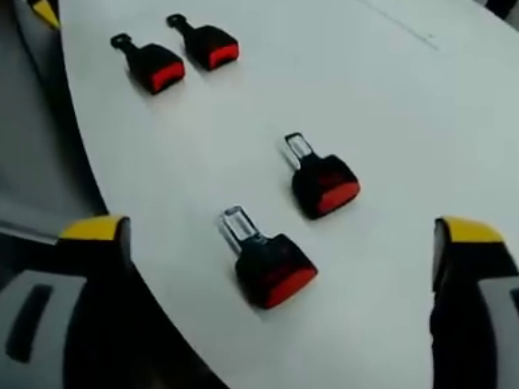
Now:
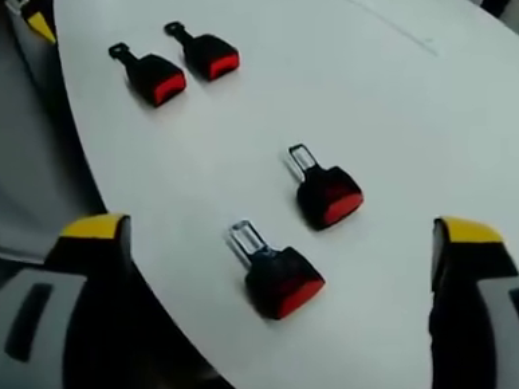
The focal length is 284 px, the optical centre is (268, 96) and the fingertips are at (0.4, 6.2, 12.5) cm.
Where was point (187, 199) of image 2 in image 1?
[181, 185]
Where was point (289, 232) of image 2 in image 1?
[282, 220]
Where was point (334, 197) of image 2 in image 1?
[329, 186]
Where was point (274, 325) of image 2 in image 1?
[264, 315]
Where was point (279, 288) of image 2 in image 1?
[269, 276]
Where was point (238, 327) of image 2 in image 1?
[230, 319]
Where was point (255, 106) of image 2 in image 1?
[253, 96]
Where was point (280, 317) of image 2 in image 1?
[270, 306]
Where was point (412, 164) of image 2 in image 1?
[412, 157]
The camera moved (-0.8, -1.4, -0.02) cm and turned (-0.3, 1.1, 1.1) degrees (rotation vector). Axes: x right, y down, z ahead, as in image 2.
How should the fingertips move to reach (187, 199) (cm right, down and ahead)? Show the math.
In image 1: (181, 185)
Lens distortion: too large to triangulate
Estimated depth ≈ 24.4 cm
Right of the camera ≈ -7.5 cm
Down from the camera ≈ 9.6 cm
From the fingertips = (right, down, depth) - fingertips = (-7.5, 9.6, 24.4) - (0.4, 6.2, 12.5) = (-7.9, 3.4, 11.9) cm
Would the fingertips close on that exact spot? no
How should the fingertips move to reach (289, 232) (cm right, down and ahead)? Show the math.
In image 1: (282, 220)
Lens distortion: too large to triangulate
Estimated depth ≈ 23.3 cm
Right of the camera ≈ 1.9 cm
Down from the camera ≈ 12.2 cm
From the fingertips = (right, down, depth) - fingertips = (1.9, 12.2, 23.3) - (0.4, 6.2, 12.5) = (1.5, 6.0, 10.8) cm
Would the fingertips close on that exact spot? no
